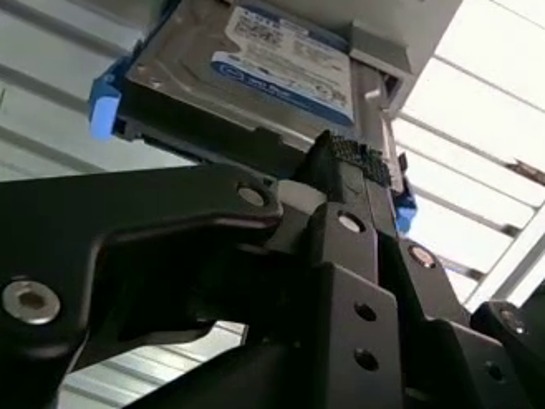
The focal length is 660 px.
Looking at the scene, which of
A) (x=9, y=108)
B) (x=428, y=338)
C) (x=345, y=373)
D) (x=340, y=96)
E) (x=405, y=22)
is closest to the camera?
(x=345, y=373)

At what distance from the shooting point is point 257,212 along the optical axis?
0.109 m

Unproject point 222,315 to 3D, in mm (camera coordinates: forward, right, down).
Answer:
(109, -8, 18)

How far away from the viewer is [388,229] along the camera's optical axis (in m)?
0.133

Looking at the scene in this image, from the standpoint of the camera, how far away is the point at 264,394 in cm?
8.1

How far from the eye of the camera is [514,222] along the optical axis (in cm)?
41.1

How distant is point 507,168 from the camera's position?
39.2cm

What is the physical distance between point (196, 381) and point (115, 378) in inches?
18.07

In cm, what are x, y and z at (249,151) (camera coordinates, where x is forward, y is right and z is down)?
(22.4, -0.8, -1.8)

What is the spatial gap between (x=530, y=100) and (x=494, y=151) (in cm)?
3.7

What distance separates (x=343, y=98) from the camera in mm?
272

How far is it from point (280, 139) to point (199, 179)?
0.372ft

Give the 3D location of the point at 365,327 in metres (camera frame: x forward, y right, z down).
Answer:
(0.090, 0.013, 0.017)

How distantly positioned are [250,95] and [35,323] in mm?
175

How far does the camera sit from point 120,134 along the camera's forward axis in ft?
0.734

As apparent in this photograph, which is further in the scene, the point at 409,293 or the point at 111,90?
the point at 111,90

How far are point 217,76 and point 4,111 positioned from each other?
212 millimetres

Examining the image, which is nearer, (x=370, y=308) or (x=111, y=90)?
(x=370, y=308)

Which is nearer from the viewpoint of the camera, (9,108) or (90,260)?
(90,260)

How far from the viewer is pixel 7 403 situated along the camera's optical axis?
0.071 metres

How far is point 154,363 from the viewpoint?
19.58 inches

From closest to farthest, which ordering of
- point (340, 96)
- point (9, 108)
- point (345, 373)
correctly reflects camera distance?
point (345, 373), point (340, 96), point (9, 108)

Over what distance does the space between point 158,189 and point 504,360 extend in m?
0.059
